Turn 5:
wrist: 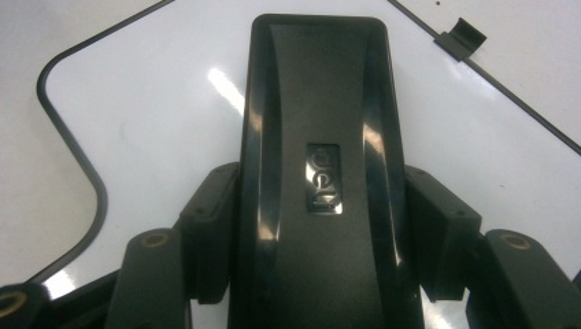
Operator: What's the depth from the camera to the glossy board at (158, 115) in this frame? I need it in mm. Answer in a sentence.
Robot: Judging by eye, the glossy board at (158, 115) is 127 mm from the camera.
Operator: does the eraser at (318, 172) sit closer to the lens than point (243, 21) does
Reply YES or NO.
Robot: YES
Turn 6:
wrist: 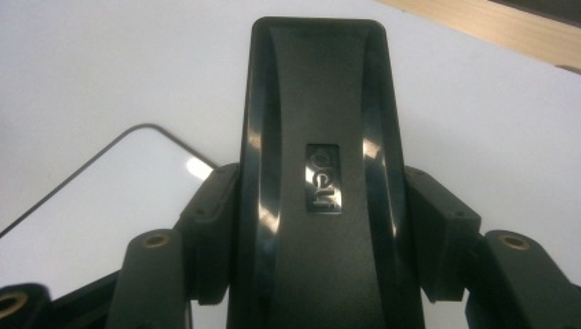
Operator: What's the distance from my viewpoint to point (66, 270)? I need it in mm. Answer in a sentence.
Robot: Judging by eye, point (66, 270) is 169 mm from the camera.
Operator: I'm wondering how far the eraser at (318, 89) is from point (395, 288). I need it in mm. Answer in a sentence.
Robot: The real-world distance between point (395, 288) and the eraser at (318, 89) is approximately 57 mm.
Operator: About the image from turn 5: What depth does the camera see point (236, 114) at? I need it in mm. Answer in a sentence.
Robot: The depth at point (236, 114) is 128 mm.
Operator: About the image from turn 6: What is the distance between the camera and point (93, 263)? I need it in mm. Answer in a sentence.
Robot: The camera's distance to point (93, 263) comes out to 170 mm.
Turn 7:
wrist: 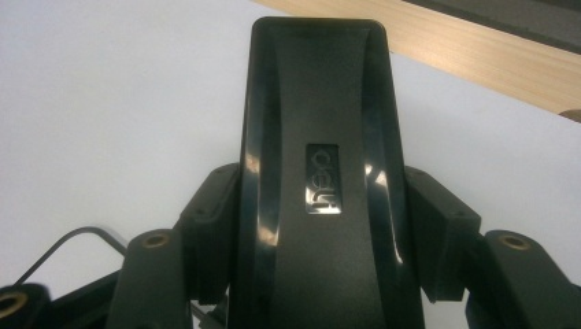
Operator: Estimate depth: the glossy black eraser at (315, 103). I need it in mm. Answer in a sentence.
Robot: In this image, the depth of the glossy black eraser at (315, 103) is roughly 87 mm.
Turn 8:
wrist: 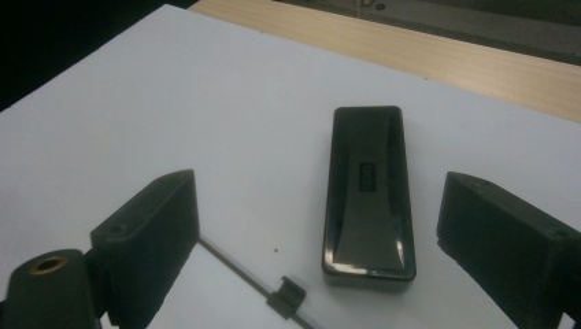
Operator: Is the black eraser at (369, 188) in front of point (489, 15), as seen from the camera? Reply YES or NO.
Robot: YES
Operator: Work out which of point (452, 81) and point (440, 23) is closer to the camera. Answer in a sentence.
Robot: Checking point (452, 81) against point (440, 23), the one with less depth is point (452, 81).
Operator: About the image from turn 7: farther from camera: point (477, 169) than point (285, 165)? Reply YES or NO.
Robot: YES
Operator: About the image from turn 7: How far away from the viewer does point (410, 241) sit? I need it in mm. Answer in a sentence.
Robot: Along the camera's viewing axis, point (410, 241) is 76 mm out.
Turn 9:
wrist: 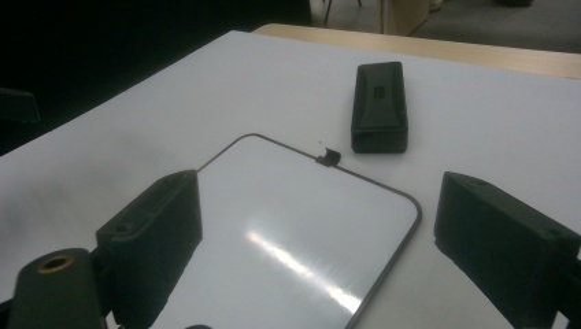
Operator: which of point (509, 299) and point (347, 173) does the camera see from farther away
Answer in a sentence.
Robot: Seen from the camera, of point (509, 299) and point (347, 173) the further one is point (347, 173).
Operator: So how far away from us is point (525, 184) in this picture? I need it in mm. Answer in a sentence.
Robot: Measured from the camera, point (525, 184) is 230 mm away.
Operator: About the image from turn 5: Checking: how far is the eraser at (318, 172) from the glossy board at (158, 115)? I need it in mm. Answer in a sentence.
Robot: As the crow flies, the eraser at (318, 172) to the glossy board at (158, 115) is 82 mm.
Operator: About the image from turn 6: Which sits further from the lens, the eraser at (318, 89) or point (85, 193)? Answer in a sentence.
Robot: Between the eraser at (318, 89) and point (85, 193), the one that lies farther from the camera is point (85, 193).
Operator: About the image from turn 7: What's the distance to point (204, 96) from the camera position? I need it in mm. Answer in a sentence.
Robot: The range from the camera to point (204, 96) is 233 mm.
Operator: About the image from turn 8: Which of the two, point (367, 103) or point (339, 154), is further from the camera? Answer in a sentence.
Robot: Between point (367, 103) and point (339, 154), the greater distance from the camera belongs to point (367, 103).
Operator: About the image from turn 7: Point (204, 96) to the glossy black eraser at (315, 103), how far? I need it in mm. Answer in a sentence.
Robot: The Euclidean distance from point (204, 96) to the glossy black eraser at (315, 103) measures 167 mm.
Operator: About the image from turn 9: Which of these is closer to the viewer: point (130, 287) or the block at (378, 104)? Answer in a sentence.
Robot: Of point (130, 287) and the block at (378, 104), nearest the camera position is point (130, 287).
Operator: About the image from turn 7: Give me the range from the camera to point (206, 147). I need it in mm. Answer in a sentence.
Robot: Along the camera's viewing axis, point (206, 147) is 210 mm out.
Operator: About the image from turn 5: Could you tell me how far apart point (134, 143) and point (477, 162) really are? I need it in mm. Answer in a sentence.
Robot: A straight line from point (134, 143) to point (477, 162) would be 142 mm long.
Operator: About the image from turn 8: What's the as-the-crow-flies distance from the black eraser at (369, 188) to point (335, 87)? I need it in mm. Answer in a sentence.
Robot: Between the black eraser at (369, 188) and point (335, 87), the distance is 137 mm.
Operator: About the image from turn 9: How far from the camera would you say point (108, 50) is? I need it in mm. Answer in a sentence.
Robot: Looking through the camera, point (108, 50) is about 513 mm away.
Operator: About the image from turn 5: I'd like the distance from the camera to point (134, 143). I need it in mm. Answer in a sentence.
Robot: The camera's distance to point (134, 143) comes out to 122 mm.
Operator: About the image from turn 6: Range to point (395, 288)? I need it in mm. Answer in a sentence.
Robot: Point (395, 288) lies at roughly 71 mm from the camera.
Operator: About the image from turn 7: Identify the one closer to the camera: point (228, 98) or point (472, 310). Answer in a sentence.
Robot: The nearer to the camera, of point (228, 98) and point (472, 310), is point (472, 310).
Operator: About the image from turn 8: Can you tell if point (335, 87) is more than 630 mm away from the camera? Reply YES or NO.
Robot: NO
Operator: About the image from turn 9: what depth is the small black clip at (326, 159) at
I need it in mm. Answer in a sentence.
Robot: Relative to the camera, the small black clip at (326, 159) sits at a depth of 282 mm.
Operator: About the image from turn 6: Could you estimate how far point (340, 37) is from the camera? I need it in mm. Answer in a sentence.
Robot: Point (340, 37) appears at a camera distance of 95 mm.
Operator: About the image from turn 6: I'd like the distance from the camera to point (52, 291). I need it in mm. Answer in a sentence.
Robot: The depth of point (52, 291) is 164 mm.
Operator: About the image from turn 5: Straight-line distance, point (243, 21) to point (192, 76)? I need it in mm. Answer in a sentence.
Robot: Measured in 3D, the distance from point (243, 21) to point (192, 76) is 40 mm.
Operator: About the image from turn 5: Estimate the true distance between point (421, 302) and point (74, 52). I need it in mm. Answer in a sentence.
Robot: The actual distance between point (421, 302) and point (74, 52) is close to 172 mm.
